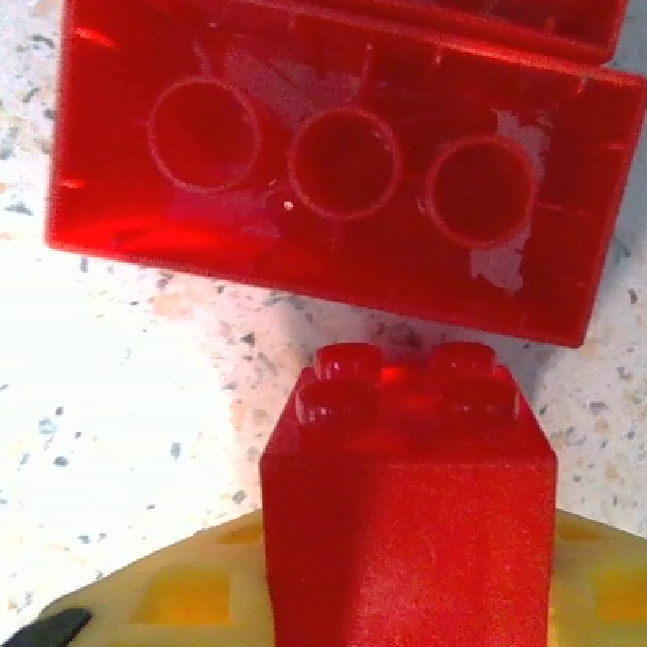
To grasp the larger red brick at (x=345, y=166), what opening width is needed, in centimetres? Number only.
3.1

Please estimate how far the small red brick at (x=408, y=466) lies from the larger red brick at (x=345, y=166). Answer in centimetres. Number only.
3.5

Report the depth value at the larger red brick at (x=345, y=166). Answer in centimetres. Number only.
7.1

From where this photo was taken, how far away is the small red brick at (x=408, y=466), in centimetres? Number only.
6.4

